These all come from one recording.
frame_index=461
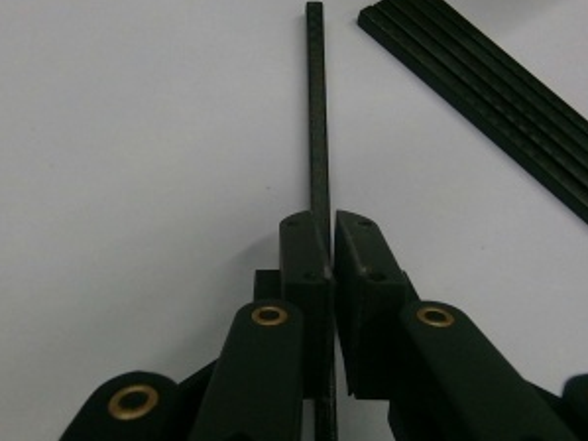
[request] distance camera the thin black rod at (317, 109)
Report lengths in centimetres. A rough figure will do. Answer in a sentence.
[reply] The estimated depth of the thin black rod at (317, 109) from the camera is 13 centimetres.
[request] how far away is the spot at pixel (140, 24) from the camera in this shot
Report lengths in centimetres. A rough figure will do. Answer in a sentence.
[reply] The camera depth at the spot at pixel (140, 24) is 15 centimetres.
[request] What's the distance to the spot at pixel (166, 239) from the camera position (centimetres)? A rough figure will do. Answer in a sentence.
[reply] The spot at pixel (166, 239) appears at a camera distance of 12 centimetres.
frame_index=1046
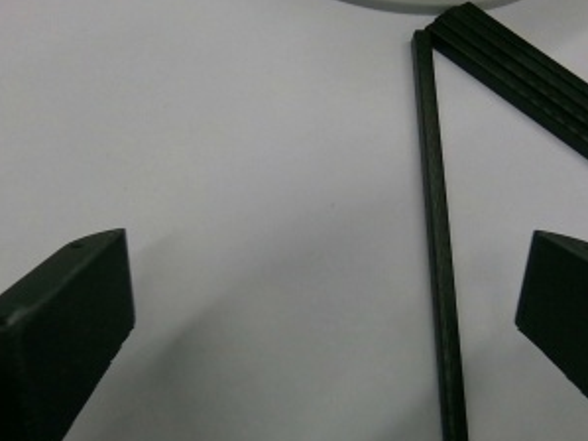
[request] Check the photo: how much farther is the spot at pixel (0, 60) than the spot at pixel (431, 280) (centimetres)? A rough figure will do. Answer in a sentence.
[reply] Depth-wise, the spot at pixel (0, 60) exceeds the spot at pixel (431, 280) by 4 centimetres.
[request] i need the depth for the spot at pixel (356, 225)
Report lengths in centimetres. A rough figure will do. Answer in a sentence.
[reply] The distance from the camera to the spot at pixel (356, 225) comes out to 13 centimetres.
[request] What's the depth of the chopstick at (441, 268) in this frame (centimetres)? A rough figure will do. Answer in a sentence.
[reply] The estimated depth of the chopstick at (441, 268) from the camera is 12 centimetres.
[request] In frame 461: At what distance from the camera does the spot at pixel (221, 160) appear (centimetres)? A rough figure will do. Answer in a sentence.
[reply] The distance from the camera to the spot at pixel (221, 160) comes out to 13 centimetres.
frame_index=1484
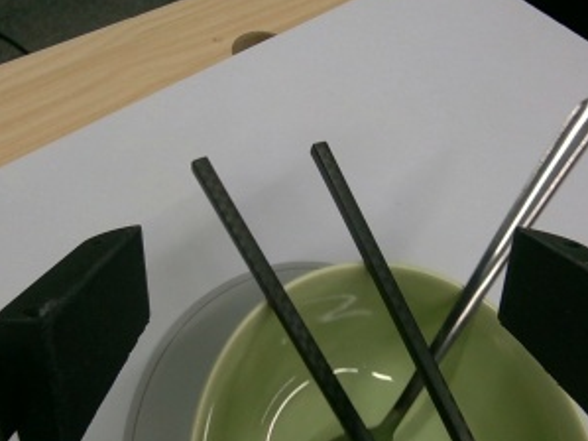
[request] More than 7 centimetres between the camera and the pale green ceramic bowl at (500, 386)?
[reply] yes
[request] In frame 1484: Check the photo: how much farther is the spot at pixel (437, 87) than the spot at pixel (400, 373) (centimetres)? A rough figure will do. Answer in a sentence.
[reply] The spot at pixel (437, 87) is farther from the camera than the spot at pixel (400, 373) by 13 centimetres.
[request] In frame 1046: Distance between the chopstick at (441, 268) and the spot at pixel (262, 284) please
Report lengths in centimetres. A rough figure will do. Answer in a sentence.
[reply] The distance separating the chopstick at (441, 268) and the spot at pixel (262, 284) is roughly 5 centimetres.
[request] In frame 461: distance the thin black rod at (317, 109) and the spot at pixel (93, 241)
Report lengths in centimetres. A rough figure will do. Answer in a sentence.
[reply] The vector from the thin black rod at (317, 109) to the spot at pixel (93, 241) has a length of 8 centimetres.
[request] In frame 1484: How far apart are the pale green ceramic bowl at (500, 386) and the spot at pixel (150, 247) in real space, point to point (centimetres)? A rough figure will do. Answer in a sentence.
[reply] From the pale green ceramic bowl at (500, 386) to the spot at pixel (150, 247) it is 16 centimetres.
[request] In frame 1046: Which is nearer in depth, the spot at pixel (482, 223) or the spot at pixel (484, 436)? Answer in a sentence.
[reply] Of the spot at pixel (482, 223) and the spot at pixel (484, 436), the lower depth value goes to the spot at pixel (484, 436).
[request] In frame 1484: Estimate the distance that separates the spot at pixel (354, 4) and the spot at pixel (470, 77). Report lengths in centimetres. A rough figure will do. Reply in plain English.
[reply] Straight-line distance, the spot at pixel (354, 4) to the spot at pixel (470, 77): 11 centimetres.
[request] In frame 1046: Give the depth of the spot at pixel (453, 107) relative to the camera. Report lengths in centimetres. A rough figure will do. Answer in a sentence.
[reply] The camera depth at the spot at pixel (453, 107) is 15 centimetres.
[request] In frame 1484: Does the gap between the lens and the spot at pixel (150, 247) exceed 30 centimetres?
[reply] no
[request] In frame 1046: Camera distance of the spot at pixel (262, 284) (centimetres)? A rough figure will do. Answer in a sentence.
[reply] The spot at pixel (262, 284) has a depth from the camera of 12 centimetres.
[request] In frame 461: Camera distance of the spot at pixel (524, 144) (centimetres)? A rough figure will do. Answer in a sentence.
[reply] The spot at pixel (524, 144) appears at a camera distance of 13 centimetres.
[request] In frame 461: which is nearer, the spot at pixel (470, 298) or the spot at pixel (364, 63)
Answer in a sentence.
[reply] Of the spot at pixel (470, 298) and the spot at pixel (364, 63), the one in front from the camera's view is the spot at pixel (470, 298).
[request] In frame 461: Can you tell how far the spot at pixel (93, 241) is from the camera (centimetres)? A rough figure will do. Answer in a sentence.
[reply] The z-distance from the camera to the spot at pixel (93, 241) is 11 centimetres.
